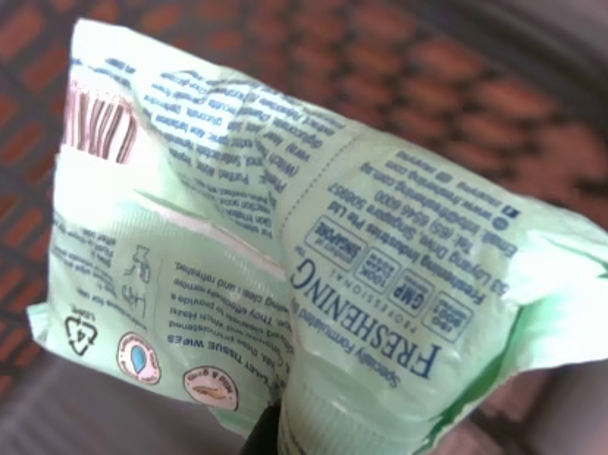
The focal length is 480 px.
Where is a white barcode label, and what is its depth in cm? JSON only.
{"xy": [102, 125], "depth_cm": 10.8}
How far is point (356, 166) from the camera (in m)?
0.08
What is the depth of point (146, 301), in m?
0.12
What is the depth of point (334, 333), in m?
0.07
